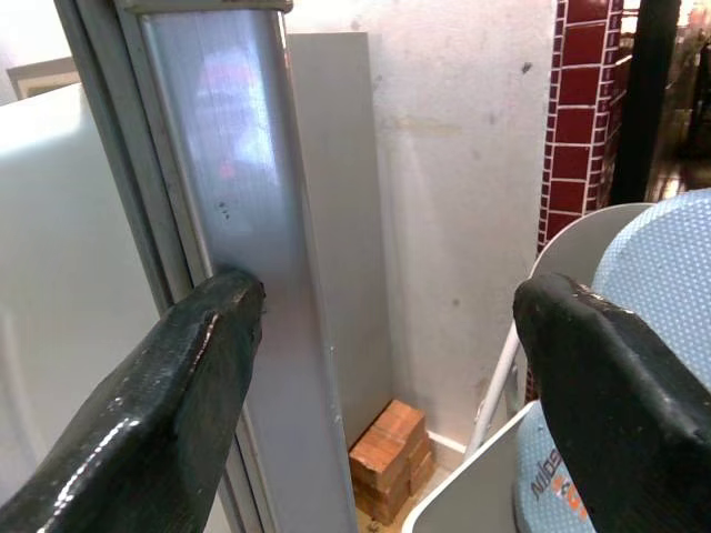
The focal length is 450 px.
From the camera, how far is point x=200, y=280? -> About 0.107 m.
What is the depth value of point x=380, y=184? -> About 0.944 m.
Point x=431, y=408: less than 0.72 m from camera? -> No.
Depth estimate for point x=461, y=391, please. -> About 1.035 m.
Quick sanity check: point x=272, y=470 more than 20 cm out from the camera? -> No.
